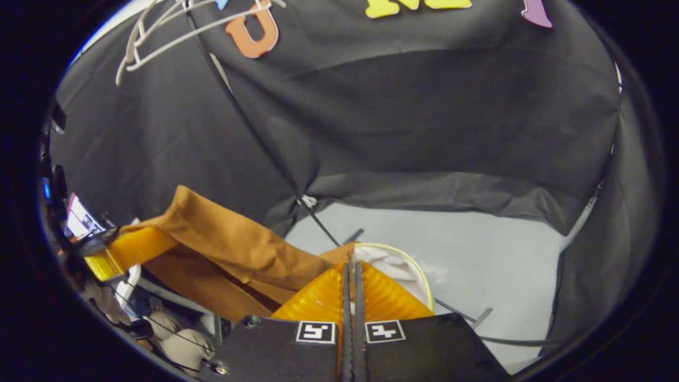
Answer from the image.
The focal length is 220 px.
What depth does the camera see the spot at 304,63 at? 25.5 in
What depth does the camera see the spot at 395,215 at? 42.2 in
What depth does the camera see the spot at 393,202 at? 41.7 in
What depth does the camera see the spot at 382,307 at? 3.5 in
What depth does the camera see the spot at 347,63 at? 23.4 in
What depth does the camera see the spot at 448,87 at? 21.4 in
